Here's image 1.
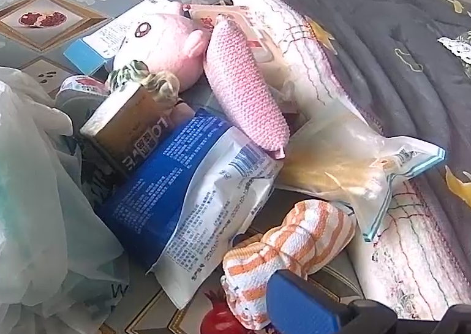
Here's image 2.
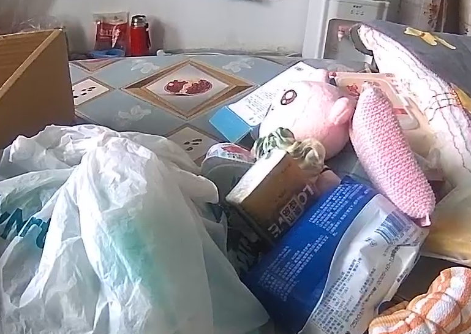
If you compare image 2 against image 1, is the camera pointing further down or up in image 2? up
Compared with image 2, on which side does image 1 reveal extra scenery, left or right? right
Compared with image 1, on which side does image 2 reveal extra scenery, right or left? left
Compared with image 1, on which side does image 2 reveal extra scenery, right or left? left
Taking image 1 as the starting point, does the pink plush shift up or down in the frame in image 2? down
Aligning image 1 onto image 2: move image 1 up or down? down
